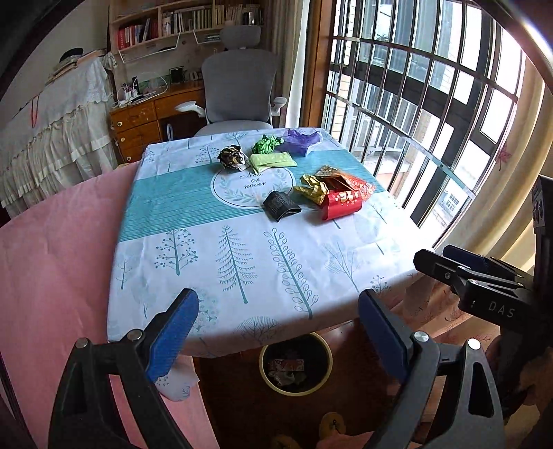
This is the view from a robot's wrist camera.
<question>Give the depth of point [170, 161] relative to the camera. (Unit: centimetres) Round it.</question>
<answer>around 56 centimetres</answer>
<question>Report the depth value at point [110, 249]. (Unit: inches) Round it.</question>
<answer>around 20 inches</answer>
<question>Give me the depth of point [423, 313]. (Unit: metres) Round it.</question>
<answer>around 0.47 metres</answer>
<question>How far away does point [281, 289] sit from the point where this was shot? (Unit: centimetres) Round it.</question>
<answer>around 32 centimetres</answer>
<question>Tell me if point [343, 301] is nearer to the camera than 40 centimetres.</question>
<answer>yes</answer>
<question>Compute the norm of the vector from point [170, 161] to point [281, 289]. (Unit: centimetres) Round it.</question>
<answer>around 50 centimetres</answer>
